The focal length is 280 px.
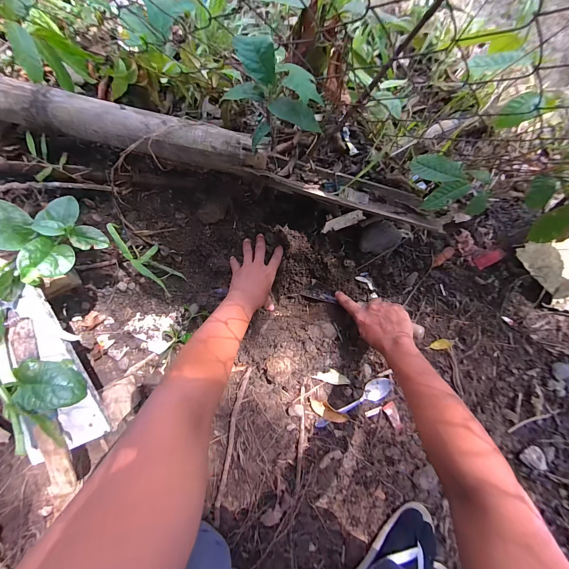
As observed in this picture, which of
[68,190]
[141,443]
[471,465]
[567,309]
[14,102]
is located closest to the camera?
[141,443]

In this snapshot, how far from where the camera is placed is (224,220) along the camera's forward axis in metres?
0.55

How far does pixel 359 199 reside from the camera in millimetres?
493

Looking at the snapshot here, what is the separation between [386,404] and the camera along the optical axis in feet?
1.80

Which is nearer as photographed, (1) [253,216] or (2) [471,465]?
(2) [471,465]

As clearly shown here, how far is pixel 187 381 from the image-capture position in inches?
10.29

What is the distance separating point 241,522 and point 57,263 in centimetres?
50.3

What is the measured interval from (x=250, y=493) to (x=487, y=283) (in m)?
0.64

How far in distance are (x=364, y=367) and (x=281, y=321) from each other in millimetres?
187

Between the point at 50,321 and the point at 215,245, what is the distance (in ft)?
0.92

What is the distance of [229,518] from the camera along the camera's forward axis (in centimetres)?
48.5

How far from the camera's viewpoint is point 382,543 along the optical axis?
1.640 feet

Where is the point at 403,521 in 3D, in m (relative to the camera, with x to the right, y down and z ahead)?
(0.215, 0.429, 0.511)

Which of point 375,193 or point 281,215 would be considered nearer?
point 375,193

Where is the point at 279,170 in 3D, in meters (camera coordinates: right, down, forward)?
(-0.008, -0.195, 0.484)

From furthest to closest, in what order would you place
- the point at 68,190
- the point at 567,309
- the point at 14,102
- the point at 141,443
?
the point at 567,309, the point at 68,190, the point at 14,102, the point at 141,443

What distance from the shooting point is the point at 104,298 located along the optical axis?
1.790 feet

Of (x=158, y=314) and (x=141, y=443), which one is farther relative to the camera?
(x=158, y=314)

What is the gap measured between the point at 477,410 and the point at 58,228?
0.79 meters

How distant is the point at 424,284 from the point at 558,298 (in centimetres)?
31.7

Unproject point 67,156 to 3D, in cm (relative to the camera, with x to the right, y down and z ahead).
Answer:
(-37.5, -22.0, 48.7)

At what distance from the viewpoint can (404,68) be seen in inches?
25.12

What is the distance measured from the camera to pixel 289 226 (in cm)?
56.7
